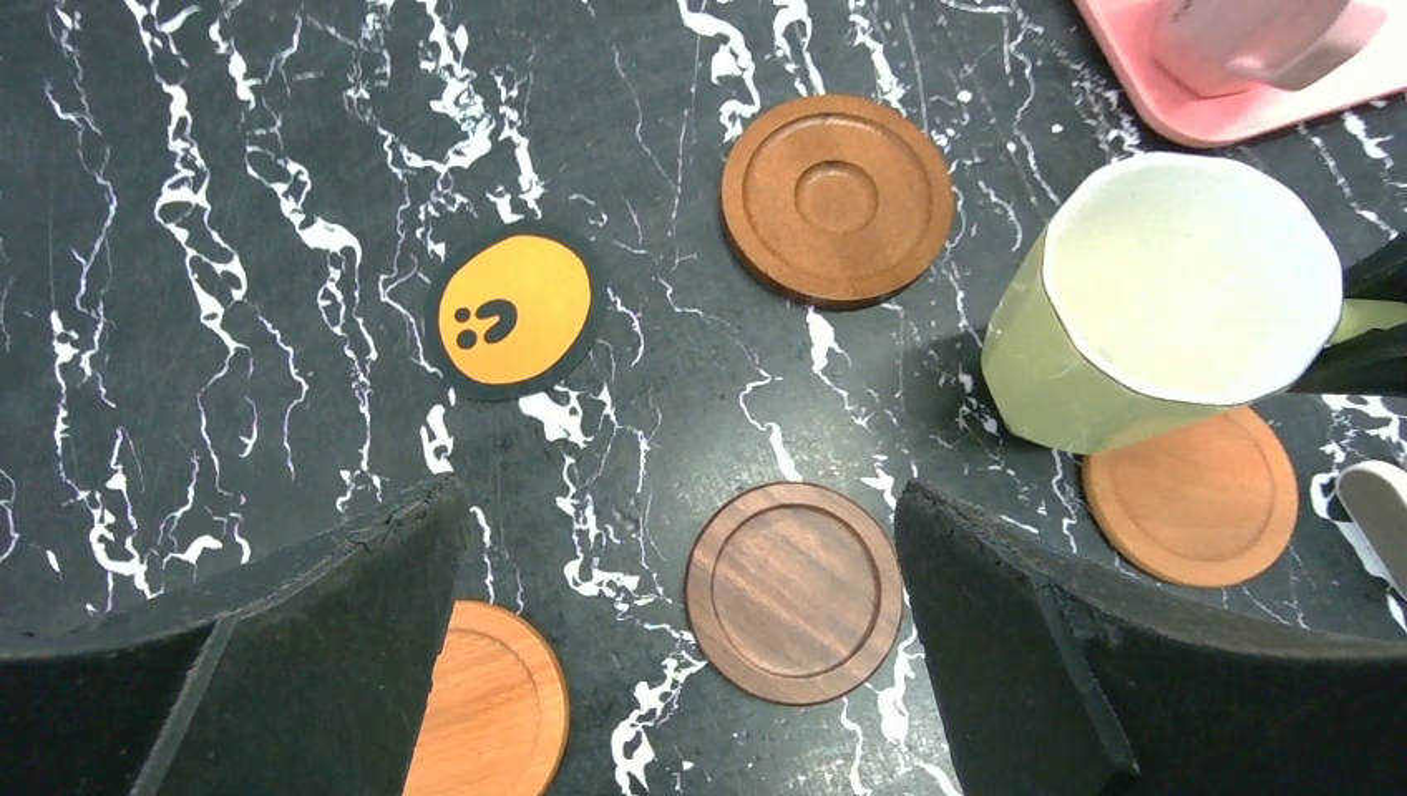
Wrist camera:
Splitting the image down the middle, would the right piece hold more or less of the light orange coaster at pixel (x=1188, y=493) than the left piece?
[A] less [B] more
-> [B]
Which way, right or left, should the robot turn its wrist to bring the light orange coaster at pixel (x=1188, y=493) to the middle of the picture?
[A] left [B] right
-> [B]
